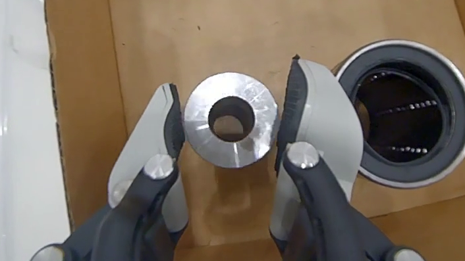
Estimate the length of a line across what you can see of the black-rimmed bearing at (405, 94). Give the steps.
Real size: about 5.1 cm
Opposite edges: (391, 39), (429, 183)
Size in pixels = sqrt((429 - 391)^2 + (183 - 39)^2) = 149 px
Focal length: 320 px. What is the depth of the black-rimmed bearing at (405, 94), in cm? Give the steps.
Distance from the camera = focal length * real size / size in pixels = 320 * 5.1 / 149 = 11.0 cm
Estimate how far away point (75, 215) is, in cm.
11.0
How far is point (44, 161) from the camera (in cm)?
18.0
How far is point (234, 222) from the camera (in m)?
0.168
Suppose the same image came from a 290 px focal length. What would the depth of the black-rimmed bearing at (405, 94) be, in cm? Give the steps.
Distance from the camera = focal length * real size / size in pixels = 290 * 5.1 / 149 = 9.9 cm
